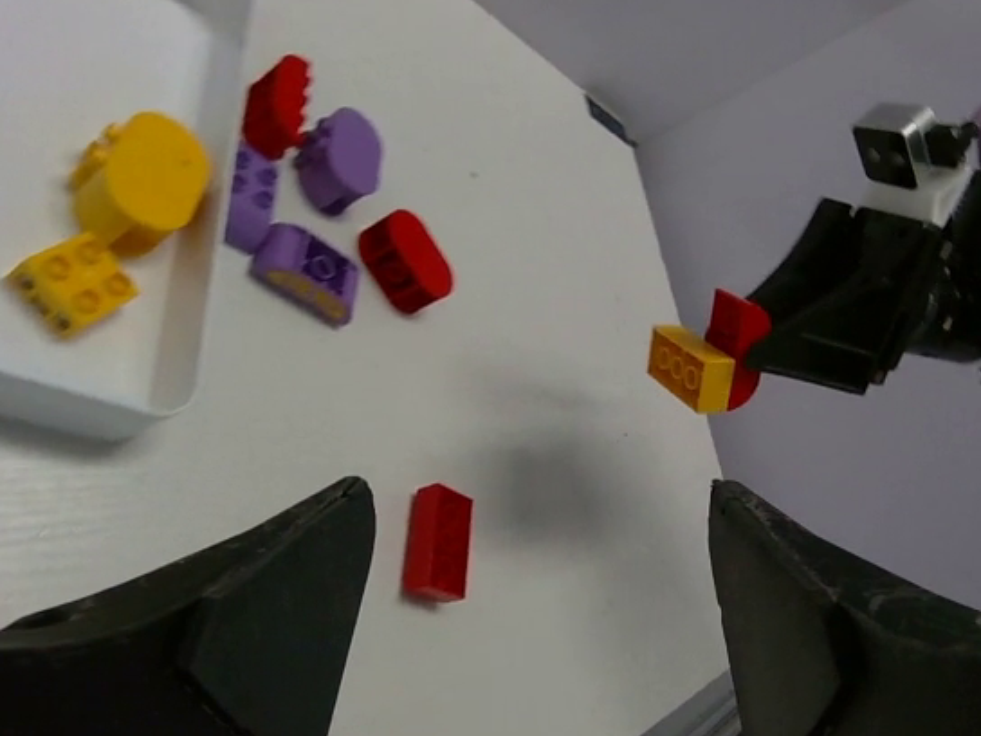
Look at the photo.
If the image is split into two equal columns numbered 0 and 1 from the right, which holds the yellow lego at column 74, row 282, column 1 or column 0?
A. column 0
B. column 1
B. column 1

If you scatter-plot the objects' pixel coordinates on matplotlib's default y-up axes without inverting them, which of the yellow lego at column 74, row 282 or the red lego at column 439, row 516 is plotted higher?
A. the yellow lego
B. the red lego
B. the red lego

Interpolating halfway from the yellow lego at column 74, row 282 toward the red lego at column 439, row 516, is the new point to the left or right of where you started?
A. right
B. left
A. right

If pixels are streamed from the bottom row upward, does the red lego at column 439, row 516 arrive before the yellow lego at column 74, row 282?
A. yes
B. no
A. yes

